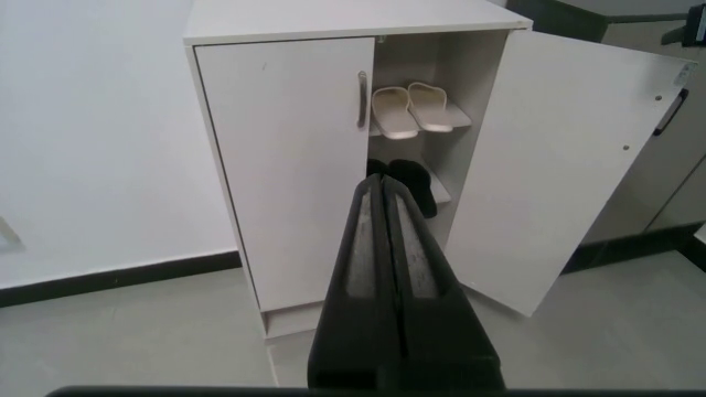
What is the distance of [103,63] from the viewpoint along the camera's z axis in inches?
25.59

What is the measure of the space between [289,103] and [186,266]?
0.72 meters

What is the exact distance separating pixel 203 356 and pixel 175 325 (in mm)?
122

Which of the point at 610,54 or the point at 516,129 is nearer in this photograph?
the point at 610,54

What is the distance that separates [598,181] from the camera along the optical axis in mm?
580

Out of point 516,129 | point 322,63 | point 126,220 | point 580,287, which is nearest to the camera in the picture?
point 322,63

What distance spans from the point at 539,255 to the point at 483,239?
11.3 centimetres

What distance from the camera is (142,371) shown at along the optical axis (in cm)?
85.8

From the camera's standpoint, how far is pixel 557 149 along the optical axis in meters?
0.59

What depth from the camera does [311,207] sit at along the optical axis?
644mm

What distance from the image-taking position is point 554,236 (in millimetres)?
677

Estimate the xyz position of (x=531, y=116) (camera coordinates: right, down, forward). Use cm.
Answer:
(29.6, -14.2, 58.7)

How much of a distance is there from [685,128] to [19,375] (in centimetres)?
164.7

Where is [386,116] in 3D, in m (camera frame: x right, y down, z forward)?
(0.066, -0.162, 0.671)

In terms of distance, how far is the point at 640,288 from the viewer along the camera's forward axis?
1092 millimetres

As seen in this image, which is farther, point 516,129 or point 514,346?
point 514,346

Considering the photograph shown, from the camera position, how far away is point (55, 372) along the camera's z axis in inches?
33.49
